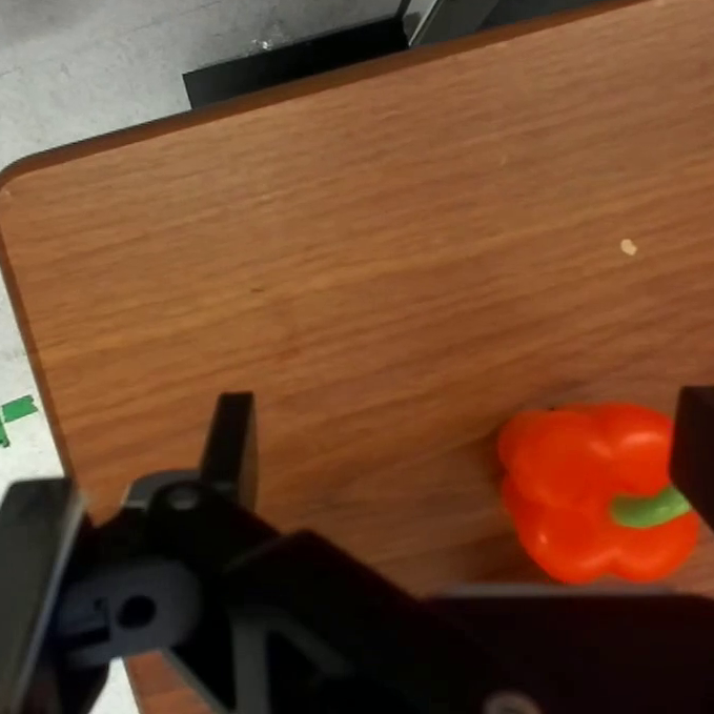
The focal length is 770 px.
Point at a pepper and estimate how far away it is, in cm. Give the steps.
Position in the image: (604, 517)
Edge pixels: (590, 405), (607, 573)
Span in the image = sqrt((607 - 590)**2 + (573 - 405)**2) = 169 px
Real span ~ 4.1 cm
Distance = focal length * real span / span in the image = 770 * 4.1 / 169 = 18.7 cm
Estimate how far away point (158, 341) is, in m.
0.24
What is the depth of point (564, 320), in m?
0.24
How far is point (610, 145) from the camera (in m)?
0.24
